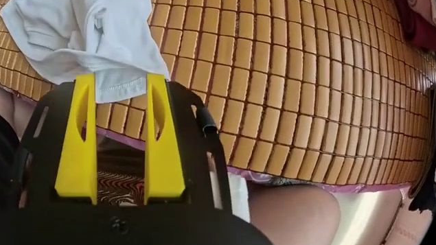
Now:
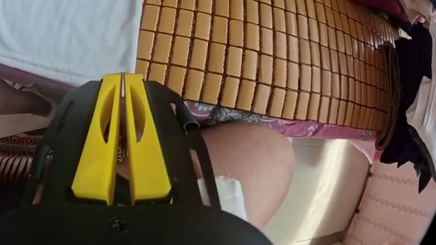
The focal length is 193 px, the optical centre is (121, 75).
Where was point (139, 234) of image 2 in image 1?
on the gripper
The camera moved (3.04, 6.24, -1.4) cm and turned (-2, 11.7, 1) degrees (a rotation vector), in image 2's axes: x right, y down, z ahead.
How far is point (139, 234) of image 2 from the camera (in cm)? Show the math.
Match in image 1: it moves with the camera, so can't triangulate
Depth by eye ≈ 4.2 cm
